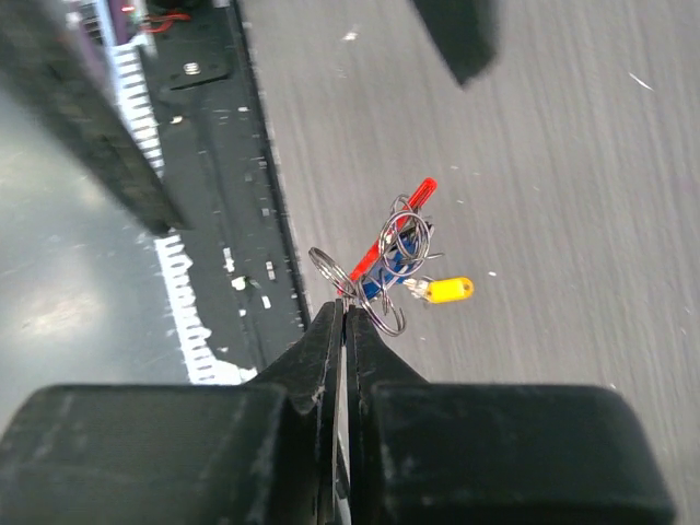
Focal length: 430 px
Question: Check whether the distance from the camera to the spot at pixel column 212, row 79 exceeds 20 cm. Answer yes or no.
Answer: Yes

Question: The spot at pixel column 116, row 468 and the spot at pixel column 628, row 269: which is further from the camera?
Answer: The spot at pixel column 628, row 269

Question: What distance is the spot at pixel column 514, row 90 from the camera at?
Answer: Approximately 42.3 cm

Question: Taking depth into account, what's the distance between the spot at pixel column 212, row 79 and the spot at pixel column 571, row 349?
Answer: Approximately 45.4 cm

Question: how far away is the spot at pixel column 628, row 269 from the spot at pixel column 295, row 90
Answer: Approximately 38.2 cm

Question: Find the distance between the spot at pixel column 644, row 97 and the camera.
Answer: Approximately 42.1 cm

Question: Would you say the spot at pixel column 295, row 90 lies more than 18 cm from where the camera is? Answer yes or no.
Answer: Yes

